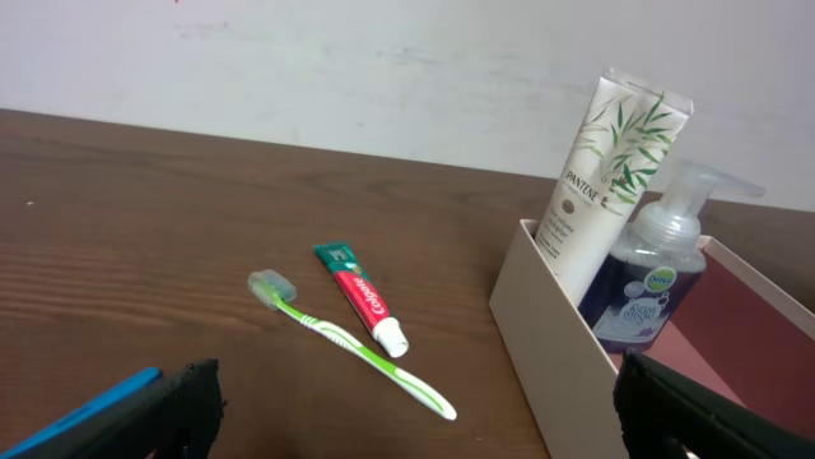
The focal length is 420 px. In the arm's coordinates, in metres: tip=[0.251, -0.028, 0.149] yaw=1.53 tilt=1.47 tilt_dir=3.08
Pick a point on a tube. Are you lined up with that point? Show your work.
Tube: pixel (638, 115)
Where the gripper would land, going straight down: below the image
Error right in the image ~ 0.128 m
Error up in the image ~ 0.173 m
Image right, in the arm's axes = (cos(yaw), sin(yaw)) = (cos(1.53), sin(1.53)) = (0.041, 0.999)
Image up, in the arm's axes = (-sin(yaw), cos(yaw)) = (-0.999, 0.041)
Move = error right * image right + error up * image up = 0.128 * (0.041, 0.999) + 0.173 * (-0.999, 0.041) = (-0.168, 0.135) m
Goal = tip + move = (0.251, -0.028) + (-0.168, 0.135) = (0.083, 0.107) m
Length of the move = sqrt((-0.168)**2 + 0.135**2) = 0.216 m
Lined up (within 0.02 m)? 0.216 >= 0.02, so no
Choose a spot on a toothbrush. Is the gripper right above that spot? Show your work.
Toothbrush: pixel (273, 288)
Where the gripper would land, going straight down: below the image
Error right in the image ~ -0.078 m
Error up in the image ~ 0.189 m
Image right, in the arm's axes = (cos(yaw), sin(yaw)) = (cos(1.53), sin(1.53)) = (0.041, 0.999)
Image up, in the arm's axes = (-sin(yaw), cos(yaw)) = (-0.999, 0.041)
Move = error right * image right + error up * image up = -0.078 * (0.041, 0.999) + 0.189 * (-0.999, 0.041) = (-0.192, -0.070) m
Goal = tip + move = (0.251, -0.028) + (-0.192, -0.070) = (0.059, -0.098) m
Length of the move = sqrt((-0.192)**2 + (-0.070)**2) = 0.204 m
Lined up (within 0.02 m)? 0.204 >= 0.02, so no
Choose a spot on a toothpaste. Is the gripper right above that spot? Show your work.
Toothpaste: pixel (335, 254)
Where the gripper would land, going straight down: below the image
Error right in the image ~ -0.037 m
Error up in the image ~ 0.245 m
Image right, in the arm's axes = (cos(yaw), sin(yaw)) = (cos(1.53), sin(1.53)) = (0.041, 0.999)
Image up, in the arm's axes = (-sin(yaw), cos(yaw)) = (-0.999, 0.041)
Move = error right * image right + error up * image up = -0.037 * (0.041, 0.999) + 0.245 * (-0.999, 0.041) = (-0.246, -0.027) m
Goal = tip + move = (0.251, -0.028) + (-0.246, -0.027) = (0.005, -0.055) m
Length of the move = sqrt((-0.246)**2 + (-0.027)**2) = 0.247 m
Lined up (within 0.02 m)? 0.247 >= 0.02, so no
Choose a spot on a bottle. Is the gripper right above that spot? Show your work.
Bottle: pixel (655, 263)
Where the gripper would land, going straight down: below the image
Error right in the image ~ 0.195 m
Error up in the image ~ 0.176 m
Image right, in the arm's axes = (cos(yaw), sin(yaw)) = (cos(1.53), sin(1.53)) = (0.041, 0.999)
Image up, in the arm's axes = (-sin(yaw), cos(yaw)) = (-0.999, 0.041)
Move = error right * image right + error up * image up = 0.195 * (0.041, 0.999) + 0.176 * (-0.999, 0.041) = (-0.168, 0.202) m
Goal = tip + move = (0.251, -0.028) + (-0.168, 0.202) = (0.083, 0.174) m
Length of the move = sqrt((-0.168)**2 + 0.202**2) = 0.263 m
Lined up (within 0.02 m)? 0.263 >= 0.02, so no
